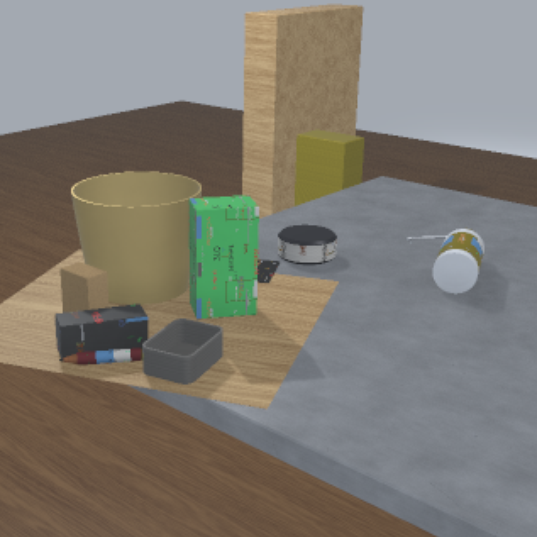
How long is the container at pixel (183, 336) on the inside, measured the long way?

8 centimeters.

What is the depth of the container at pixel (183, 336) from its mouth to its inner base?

3 centimeters.

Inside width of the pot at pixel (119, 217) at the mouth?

16 centimeters.

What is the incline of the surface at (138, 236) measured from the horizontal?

83°.

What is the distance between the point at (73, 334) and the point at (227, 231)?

22 centimeters.

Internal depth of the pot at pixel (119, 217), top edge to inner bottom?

13 centimeters.

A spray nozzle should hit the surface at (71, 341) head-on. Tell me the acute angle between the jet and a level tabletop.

0°.

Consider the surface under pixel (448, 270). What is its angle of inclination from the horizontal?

90°.

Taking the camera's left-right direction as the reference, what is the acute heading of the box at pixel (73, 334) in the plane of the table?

21°.

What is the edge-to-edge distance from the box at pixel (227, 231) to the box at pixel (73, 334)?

8 centimeters.

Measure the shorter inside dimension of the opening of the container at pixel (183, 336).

6 centimeters.

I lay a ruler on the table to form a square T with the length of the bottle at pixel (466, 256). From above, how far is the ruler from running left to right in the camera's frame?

17°.

